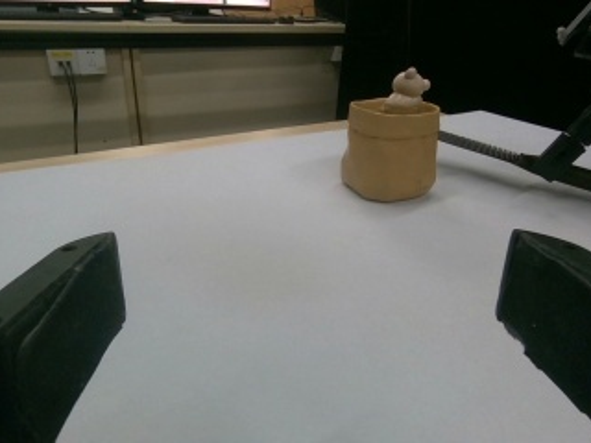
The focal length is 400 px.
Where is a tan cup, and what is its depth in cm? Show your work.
Location: (388, 165)
Edge pixels: (347, 147), (435, 153)
Size in the image = sqrt((435 - 347)^2 + (153 - 147)^2) = 88 px
Actual size: about 7.6 cm
Distance = focal length * actual size / size in the image = 400 * 7.6 / 88 = 34.5 cm
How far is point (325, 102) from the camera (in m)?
1.80
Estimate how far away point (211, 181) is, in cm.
38.0
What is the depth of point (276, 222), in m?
0.32
